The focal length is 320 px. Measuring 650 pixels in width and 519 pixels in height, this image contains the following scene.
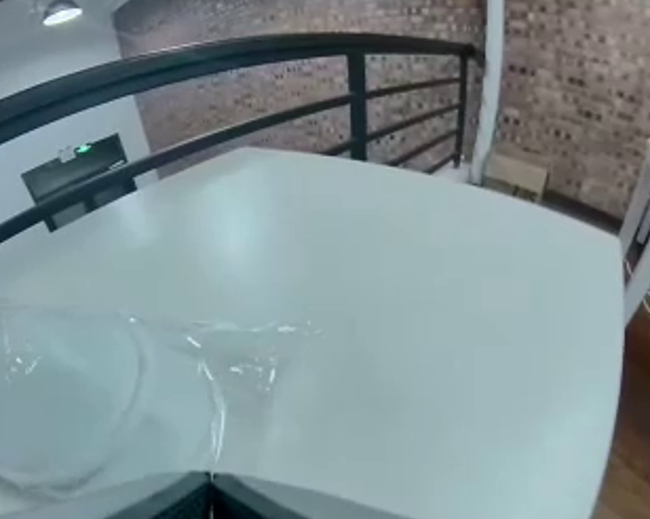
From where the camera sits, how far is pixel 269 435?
141 mm

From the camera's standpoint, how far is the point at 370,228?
1.040 ft

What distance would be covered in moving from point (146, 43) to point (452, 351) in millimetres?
5465

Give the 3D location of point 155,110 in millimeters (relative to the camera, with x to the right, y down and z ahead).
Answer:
(-2607, -2587, 4622)

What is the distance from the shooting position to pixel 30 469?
98mm

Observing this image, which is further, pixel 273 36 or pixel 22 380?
pixel 273 36

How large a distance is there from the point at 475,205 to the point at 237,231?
257 mm

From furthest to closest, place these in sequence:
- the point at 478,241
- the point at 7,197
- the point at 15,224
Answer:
the point at 7,197, the point at 15,224, the point at 478,241

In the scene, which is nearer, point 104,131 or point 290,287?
point 290,287

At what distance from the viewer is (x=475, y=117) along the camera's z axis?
7.643ft

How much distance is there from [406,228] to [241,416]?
0.762ft

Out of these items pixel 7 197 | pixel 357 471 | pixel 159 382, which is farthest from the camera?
pixel 7 197

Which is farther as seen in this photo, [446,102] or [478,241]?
[446,102]

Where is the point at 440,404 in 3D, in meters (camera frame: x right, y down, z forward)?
(0.064, 0.072, 0.162)

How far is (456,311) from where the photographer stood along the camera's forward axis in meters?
0.221

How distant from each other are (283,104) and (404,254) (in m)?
3.487

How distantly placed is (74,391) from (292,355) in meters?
0.144

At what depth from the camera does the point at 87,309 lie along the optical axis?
21.8cm

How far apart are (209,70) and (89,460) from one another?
831 millimetres

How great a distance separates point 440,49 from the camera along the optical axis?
1703 millimetres

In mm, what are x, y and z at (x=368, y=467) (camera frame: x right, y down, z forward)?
(25, 92, 131)

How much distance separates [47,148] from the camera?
350.5cm

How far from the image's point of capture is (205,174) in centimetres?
49.7
